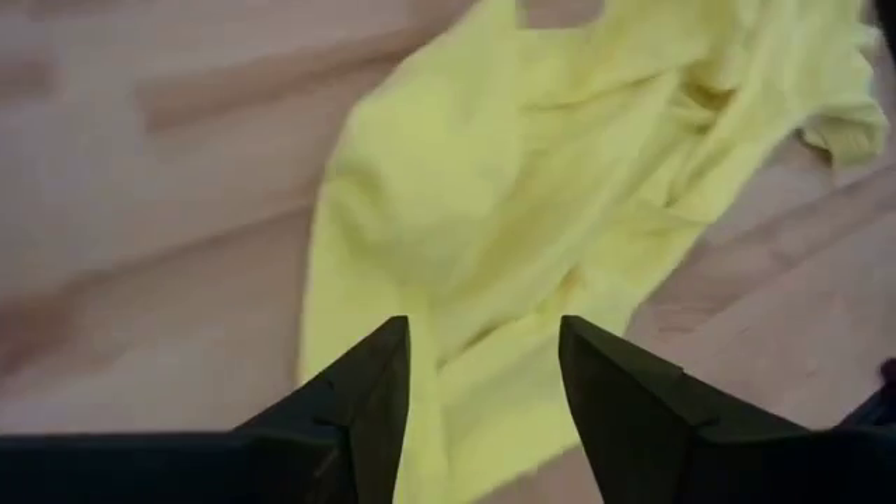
Work out how far left or right the yellow cloth at x=549, y=151 is from the claw. Answer in cm. Right: 5.6 cm
What's the approach distance from the fingertips to the yellow cloth at x=549, y=151 (cm)? Approximately 22.0 cm
